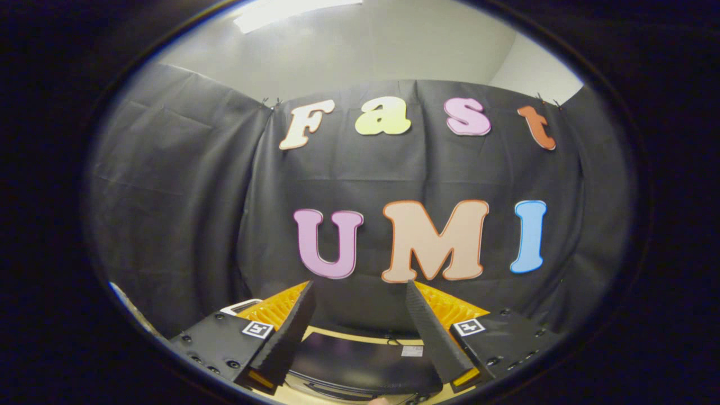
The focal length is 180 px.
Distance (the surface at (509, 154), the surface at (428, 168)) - 35.2 cm
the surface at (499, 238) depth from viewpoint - 50.2 cm
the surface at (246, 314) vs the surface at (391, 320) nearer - the surface at (246, 314)
